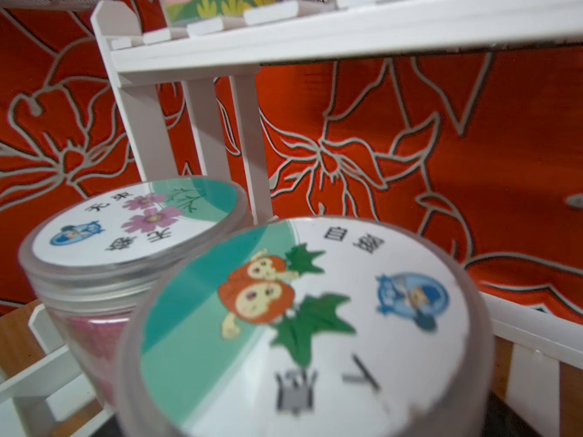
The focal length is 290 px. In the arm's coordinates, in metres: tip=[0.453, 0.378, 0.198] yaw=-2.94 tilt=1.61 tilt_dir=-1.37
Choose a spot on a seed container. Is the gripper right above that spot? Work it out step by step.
Seed container: pixel (300, 325)
Spot straight below the gripper: (314, 384)
Gap right in the image ≈ -0.001 m
Gap up in the image ≈ -0.016 m (measured in the arm's xy plane; from this camera angle, the point appears above the landing spot)
Image right, in the arm's axes = (cos(yaw), sin(yaw)) = (cos(-2.94), sin(-2.94)) = (-0.980, -0.200)
Image up, in the arm's axes = (-sin(yaw), cos(yaw)) = (0.200, -0.980)
Move = gap right × image right + gap up × image up = -0.001 × (-0.980, -0.200) + (-0.016) × (0.200, -0.980) = (-0.002, 0.016) m
Target = tip + move = (0.453, 0.378) + (-0.002, 0.016) = (0.451, 0.394) m
Length of the move = √((-0.002)² + 0.016²) = 0.016 m
Lined up (within 0.02 m)? 0.016 < 0.02, so yes
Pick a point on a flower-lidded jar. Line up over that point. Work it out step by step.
Flower-lidded jar: pixel (134, 226)
Spot straight below the gripper: (314, 384)
Gap right in the image ≈ -0.067 m
Gap up in the image ≈ 0.034 m
Image right, in the arm's axes = (cos(yaw), sin(yaw)) = (cos(-2.94), sin(-2.94)) = (-0.980, -0.200)
Image up, in the arm's axes = (-sin(yaw), cos(yaw)) = (0.200, -0.980)
Move = gap right × image right + gap up × image up = -0.067 × (-0.980, -0.200) + 0.034 × (0.200, -0.980) = (0.072, -0.020) m
Target = tip + move = (0.453, 0.378) + (0.072, -0.020) = (0.525, 0.358) m
Length of the move = √(0.072² + (-0.020)²) = 0.075 m
Already lined up (within 0.02 m)? 0.075 ≥ 0.02, so no
